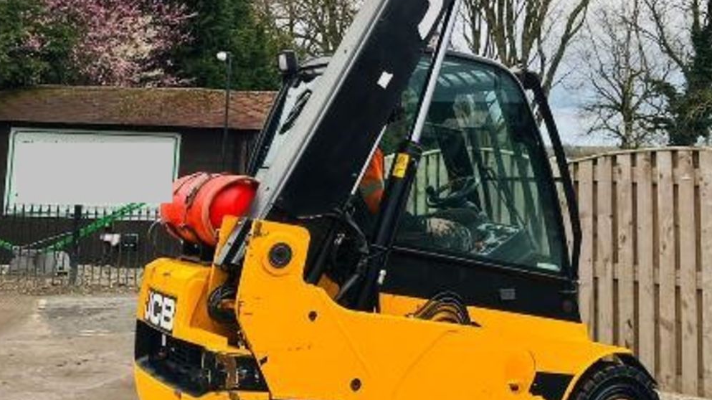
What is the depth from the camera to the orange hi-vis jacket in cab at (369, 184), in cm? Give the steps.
Edge pixels: (381, 148), (366, 208)
Real size parallel to the image plane ≈ 29.1 cm
Size in pixels = √((381 − 366)² + (208 − 148)²) = 62 px
Focal length ≈ 930 px
Depth = focal length × real size ÷ size in pixels = 930 × 29.1 ÷ 62 = 436.5 cm
